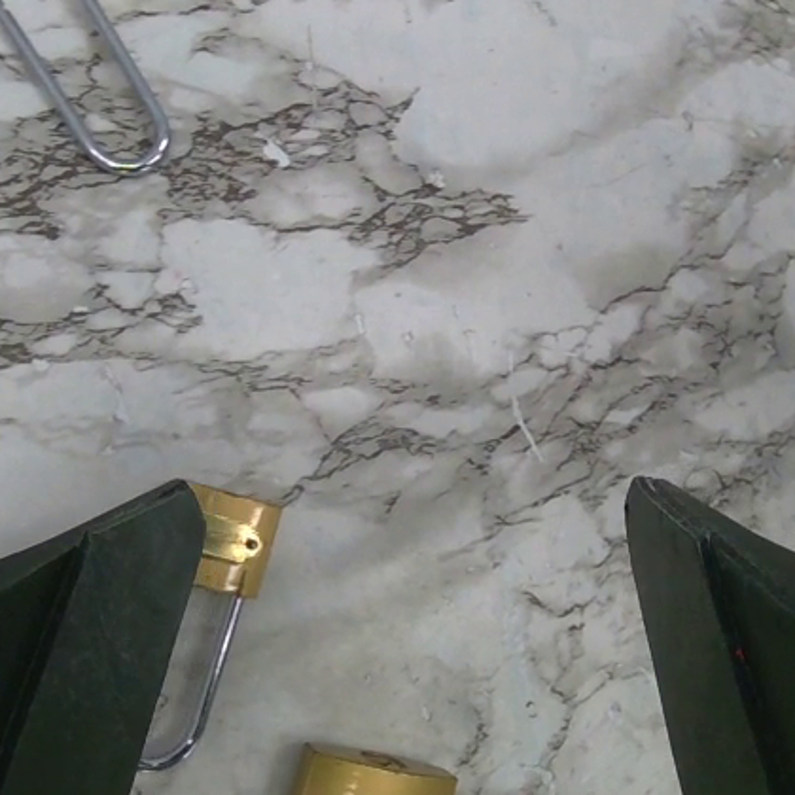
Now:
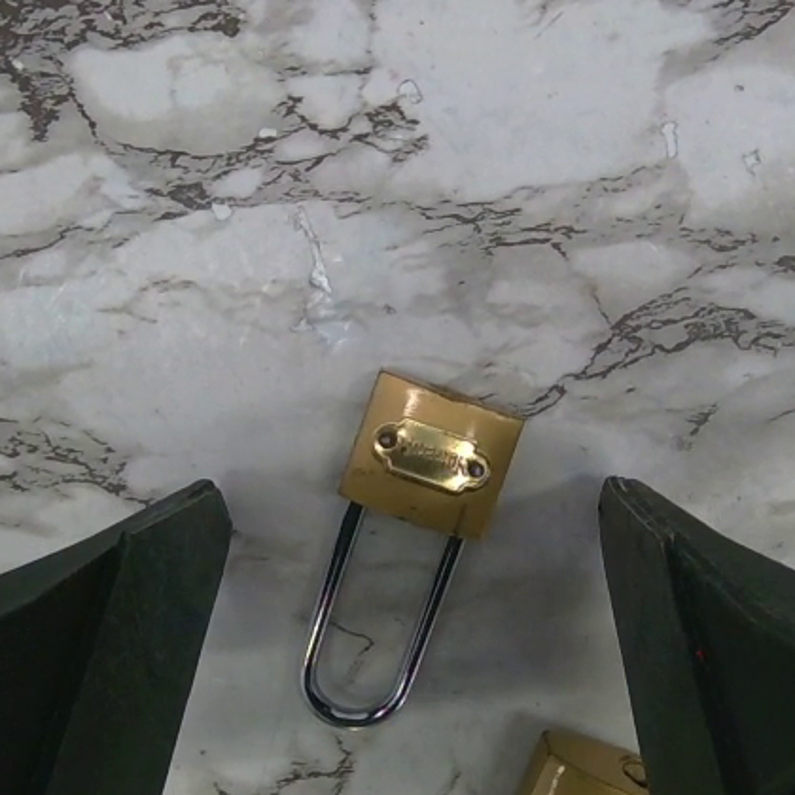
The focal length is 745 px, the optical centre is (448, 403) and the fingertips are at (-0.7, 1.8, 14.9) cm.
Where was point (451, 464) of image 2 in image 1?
[235, 542]
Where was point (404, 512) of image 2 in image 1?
[201, 580]
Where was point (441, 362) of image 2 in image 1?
[216, 473]
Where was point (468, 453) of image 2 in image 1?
[247, 533]
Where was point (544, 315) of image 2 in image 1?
[286, 437]
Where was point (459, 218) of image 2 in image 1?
[225, 372]
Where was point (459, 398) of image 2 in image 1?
[237, 495]
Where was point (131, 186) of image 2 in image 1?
out of view
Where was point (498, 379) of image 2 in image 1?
[257, 483]
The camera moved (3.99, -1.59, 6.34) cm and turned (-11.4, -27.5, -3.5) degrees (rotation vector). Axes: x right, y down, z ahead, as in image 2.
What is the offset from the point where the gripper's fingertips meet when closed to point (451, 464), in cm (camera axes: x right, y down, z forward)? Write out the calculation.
Match in image 1: (235, 542)
Lens distortion: small
With the camera's turn undone = (235, 542) rotated by (11.4, 27.5, 3.5) degrees = (598, 386)
Shift in x = 598 - 451 = 147 px
Pixels from centre = 598 - 448 = 150 px
Depth = (focal length * move right - pixels from centre * move ahead) / shift = (745 * 3.99 - 150 * 6.34) / 147 = (2972.55 - 951) / 147 = 2021.55 / 147 = 13.8 cm
Right of the camera = (x - centre x) * depth / focal length = (451 - 448) * 13.8 / 745 = 0.1 cm
Down from the camera = (y - centre y) * depth / focal length = (464 - 403) * 13.8 / 745 = 1.1 cm
From the fingertips = (right, down, depth) - fingertips = (0.1, 1.1, 13.8) - (-0.7, 1.8, 14.9) = (0.8, -0.7, -1.1) cm
Between the fingers? maybe
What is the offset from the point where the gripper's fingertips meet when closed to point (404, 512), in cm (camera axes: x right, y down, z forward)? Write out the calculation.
Match in image 1: (201, 580)
Lens distortion: small
With the camera's turn undone = (201, 580) rotated by (11.4, 27.5, 3.5) degrees = (565, 418)
Shift in x = 565 - 404 = 161 px
Pixels from centre = 565 - 448 = 117 px
Depth = (focal length * move right - pixels from centre * move ahead) / shift = (745 * 3.99 - 117 * 6.34) / 161 = (2972.55 - 741.78) / 161 = 2230.77 / 161 = 13.9 cm
Right of the camera = (x - centre x) * depth / focal length = (404 - 448) * 13.9 / 745 = -0.8 cm
Down from the camera = (y - centre y) * depth / focal length = (512 - 403) * 13.9 / 745 = 2.0 cm
From the fingertips = (right, down, depth) - fingertips = (-0.8, 2.0, 13.9) - (-0.7, 1.8, 14.9) = (-0.1, 0.2, -1.0) cm
Between the fingers? yes
